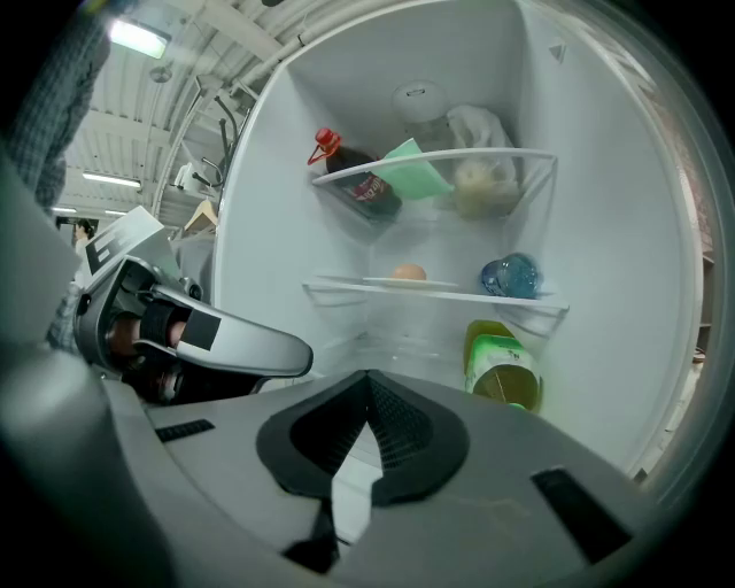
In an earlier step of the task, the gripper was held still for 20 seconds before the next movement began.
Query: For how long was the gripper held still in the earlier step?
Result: The gripper was held still for 20 seconds.
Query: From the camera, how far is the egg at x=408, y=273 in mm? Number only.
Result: 263
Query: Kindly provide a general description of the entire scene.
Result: A gripper faces the white interior of an open refrigerator, where a few food and drink items rest on the shelves. To the left, part of a person in a checked garment is visible, along with a room that has ceiling lights and exposed pipes.
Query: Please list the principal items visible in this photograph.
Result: The photograph shows a dark bottle with a red cap, a green piece of paper, a translucent bag, an egg, a blue transparent bottle, a green-labelled container and a gripper.
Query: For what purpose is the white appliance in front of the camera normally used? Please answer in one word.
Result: Cooling
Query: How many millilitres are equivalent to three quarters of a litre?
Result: Three quarters of a litre is equivalent to 750 millilitres.
